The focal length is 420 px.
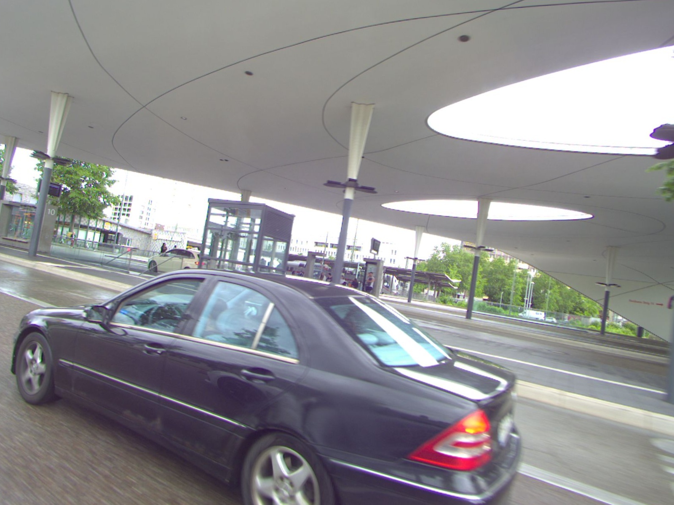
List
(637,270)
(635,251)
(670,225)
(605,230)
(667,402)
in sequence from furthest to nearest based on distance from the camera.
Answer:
(637,270), (635,251), (605,230), (670,225), (667,402)

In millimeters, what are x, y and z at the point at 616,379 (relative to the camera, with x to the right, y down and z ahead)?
(5860, 2573, 8940)

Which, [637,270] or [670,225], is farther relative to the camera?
[637,270]

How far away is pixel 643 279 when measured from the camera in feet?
129

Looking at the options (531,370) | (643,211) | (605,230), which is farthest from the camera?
(605,230)

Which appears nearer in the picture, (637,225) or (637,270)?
(637,225)

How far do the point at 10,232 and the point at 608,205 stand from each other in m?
33.7

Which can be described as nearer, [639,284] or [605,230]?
[605,230]

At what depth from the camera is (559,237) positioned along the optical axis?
3162 cm

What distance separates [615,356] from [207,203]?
16156 millimetres

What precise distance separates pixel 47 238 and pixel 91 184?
84.9ft

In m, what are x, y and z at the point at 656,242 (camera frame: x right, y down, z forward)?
(20.89, -0.62, 28.21)

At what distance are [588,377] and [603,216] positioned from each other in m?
20.3

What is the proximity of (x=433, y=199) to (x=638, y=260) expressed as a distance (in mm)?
21503

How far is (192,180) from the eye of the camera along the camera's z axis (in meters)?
31.9

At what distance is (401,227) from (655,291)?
2375 centimetres

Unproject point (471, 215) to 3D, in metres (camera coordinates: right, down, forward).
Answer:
(10.25, -2.70, 32.47)

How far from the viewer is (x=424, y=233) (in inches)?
1569

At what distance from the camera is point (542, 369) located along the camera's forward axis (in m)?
8.50

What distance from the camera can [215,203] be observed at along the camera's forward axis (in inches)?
603

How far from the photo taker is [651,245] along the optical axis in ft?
96.7

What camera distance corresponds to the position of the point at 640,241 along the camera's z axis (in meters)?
28.7

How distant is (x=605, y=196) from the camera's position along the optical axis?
20.4 metres
